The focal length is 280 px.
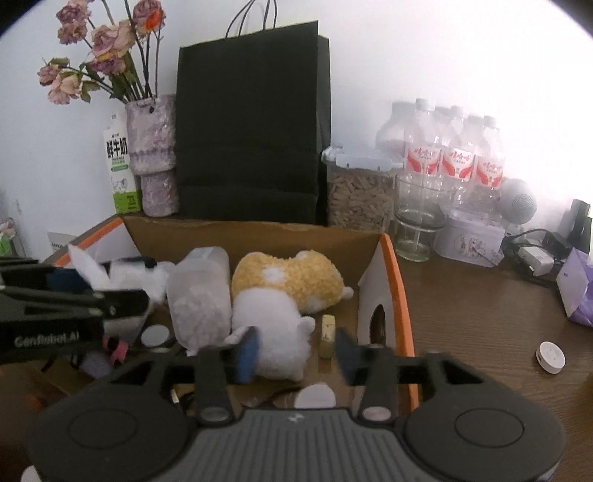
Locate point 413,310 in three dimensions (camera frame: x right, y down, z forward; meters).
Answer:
(0.124, 0.046, 0.274)

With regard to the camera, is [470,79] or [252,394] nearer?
[252,394]

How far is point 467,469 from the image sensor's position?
1.30 inches

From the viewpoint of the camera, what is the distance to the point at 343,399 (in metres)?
0.18

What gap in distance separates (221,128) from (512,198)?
0.50 m

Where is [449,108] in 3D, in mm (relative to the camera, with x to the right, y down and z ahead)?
(261, -273, 362)

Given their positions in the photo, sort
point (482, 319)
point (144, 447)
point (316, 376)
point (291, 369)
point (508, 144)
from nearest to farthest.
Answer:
point (144, 447)
point (291, 369)
point (316, 376)
point (482, 319)
point (508, 144)

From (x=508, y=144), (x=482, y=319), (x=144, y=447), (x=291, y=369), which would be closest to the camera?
(x=144, y=447)

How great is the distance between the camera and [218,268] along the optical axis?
201 millimetres

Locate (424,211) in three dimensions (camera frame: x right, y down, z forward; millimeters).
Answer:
(182, -79, 358)

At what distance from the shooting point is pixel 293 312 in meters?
0.20

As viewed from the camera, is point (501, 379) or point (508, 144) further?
point (508, 144)

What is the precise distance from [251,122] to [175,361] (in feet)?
1.24

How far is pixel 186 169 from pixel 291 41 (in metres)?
0.28

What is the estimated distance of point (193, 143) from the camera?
0.41 metres

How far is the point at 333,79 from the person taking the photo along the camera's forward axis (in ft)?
1.30

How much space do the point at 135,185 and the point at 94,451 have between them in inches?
24.00

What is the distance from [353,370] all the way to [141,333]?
21.6 centimetres

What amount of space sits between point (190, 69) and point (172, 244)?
0.991 ft

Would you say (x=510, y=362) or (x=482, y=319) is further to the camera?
(x=482, y=319)

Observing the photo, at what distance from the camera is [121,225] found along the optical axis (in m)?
0.31

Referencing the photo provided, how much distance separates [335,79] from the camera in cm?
39.6

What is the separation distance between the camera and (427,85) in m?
0.36
